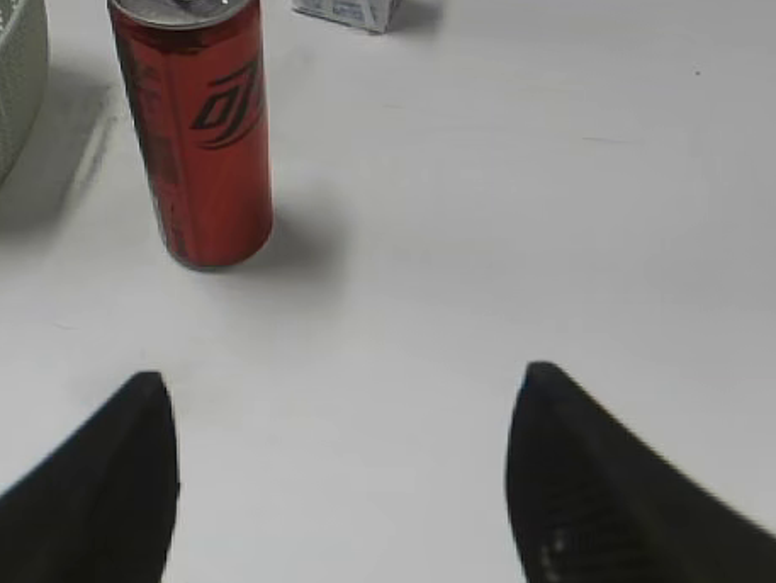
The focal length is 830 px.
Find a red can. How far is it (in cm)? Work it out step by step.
Position in the image: (184, 2)
Endpoints: (132, 116), (264, 88)
Span in the image = √((264 − 132)² + (116 − 88)²) = 135 px
Real span ≈ 5.1 cm
Distance from the camera = focal length × real span ÷ span in the image = 830 × 5.1 ÷ 135 = 31.4 cm
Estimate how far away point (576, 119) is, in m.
0.440
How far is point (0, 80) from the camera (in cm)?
35.3
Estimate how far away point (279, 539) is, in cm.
30.1
